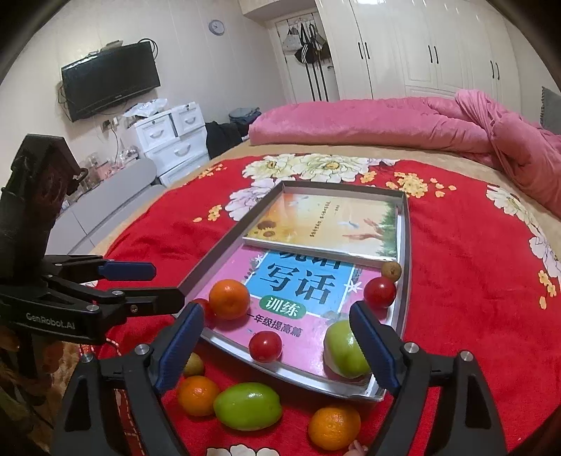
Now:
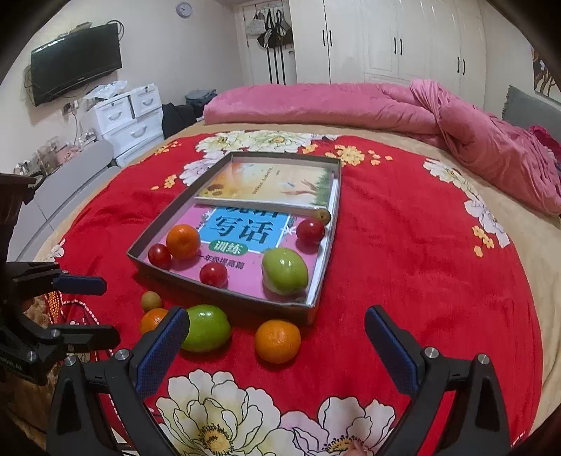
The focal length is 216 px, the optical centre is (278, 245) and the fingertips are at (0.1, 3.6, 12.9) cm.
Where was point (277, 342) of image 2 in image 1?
[335, 433]
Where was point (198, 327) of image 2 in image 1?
[245, 411]
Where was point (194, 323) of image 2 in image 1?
[241, 406]
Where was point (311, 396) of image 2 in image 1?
out of view
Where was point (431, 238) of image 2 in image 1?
[503, 291]
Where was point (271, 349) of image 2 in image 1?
[328, 440]
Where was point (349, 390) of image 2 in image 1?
out of view
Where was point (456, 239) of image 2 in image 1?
[525, 290]
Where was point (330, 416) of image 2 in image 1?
out of view
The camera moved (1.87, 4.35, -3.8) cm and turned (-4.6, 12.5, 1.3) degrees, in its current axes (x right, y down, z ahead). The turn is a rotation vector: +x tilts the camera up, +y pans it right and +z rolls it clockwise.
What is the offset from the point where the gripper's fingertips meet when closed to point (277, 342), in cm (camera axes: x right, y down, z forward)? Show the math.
Same point in image 1: (335, 433)
Lens distortion: too large to triangulate
Depth by eye ~ 15.5 cm
Right of the camera ~ 0.0 cm
Down from the camera ~ 7.5 cm
Offset = (right, down, depth) - fingertips = (0.0, 7.5, 15.5) - (0.1, 3.6, 12.9) = (-0.1, 3.9, 2.6) cm
Would closing now pinch that exact spot? no
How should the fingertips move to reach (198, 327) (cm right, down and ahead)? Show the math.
Same point in image 1: (245, 411)
Lens distortion: too large to triangulate
Depth by eye ~ 16.2 cm
Right of the camera ~ -6.7 cm
Down from the camera ~ 6.8 cm
Offset = (right, down, depth) - fingertips = (-6.7, 6.8, 16.2) - (0.1, 3.6, 12.9) = (-6.8, 3.2, 3.3) cm
Would closing now pinch that exact spot? no
